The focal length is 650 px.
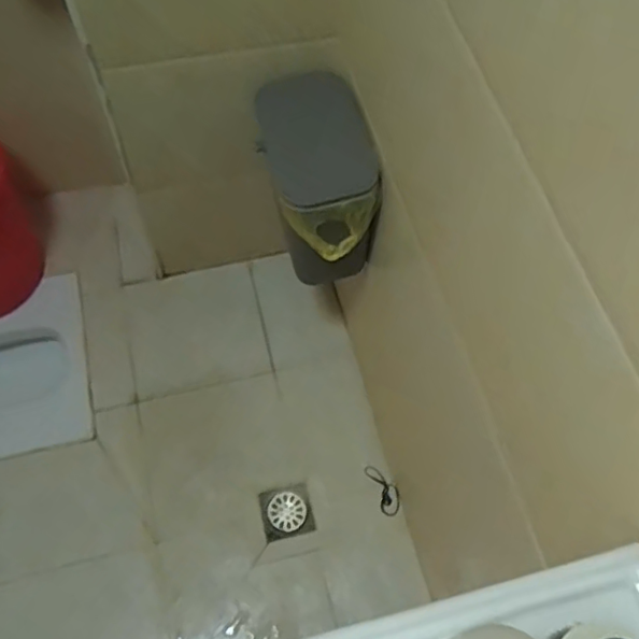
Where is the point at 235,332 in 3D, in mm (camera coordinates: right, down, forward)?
(-196, 31, 1505)

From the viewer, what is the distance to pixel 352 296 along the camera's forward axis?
1449 mm

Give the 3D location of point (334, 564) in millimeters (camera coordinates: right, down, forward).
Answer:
(29, 482, 1281)

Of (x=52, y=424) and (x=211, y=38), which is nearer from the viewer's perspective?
(x=211, y=38)

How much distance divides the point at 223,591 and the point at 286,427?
0.35 meters

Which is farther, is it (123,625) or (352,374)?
(352,374)

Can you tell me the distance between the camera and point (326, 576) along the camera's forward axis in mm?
1271

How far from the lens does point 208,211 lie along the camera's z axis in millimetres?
1352

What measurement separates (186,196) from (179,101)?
244 mm

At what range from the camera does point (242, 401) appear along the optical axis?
1443 mm

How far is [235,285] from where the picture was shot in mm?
1526

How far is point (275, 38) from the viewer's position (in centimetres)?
120.6

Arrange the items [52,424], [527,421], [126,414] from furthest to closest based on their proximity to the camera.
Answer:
[52,424], [126,414], [527,421]

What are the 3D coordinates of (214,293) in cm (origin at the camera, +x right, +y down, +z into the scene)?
(-24.7, -6.2, 152.9)

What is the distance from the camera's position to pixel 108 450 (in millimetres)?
1392

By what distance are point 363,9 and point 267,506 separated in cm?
100.1

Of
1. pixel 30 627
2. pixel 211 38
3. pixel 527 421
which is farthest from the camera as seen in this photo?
pixel 30 627

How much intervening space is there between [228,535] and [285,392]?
12.81 inches

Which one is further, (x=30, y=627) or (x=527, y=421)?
(x=30, y=627)

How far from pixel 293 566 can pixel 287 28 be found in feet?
3.37

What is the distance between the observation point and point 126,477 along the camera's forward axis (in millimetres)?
1375

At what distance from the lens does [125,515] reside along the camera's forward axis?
1.35 m

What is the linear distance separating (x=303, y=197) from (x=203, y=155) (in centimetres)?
27.7
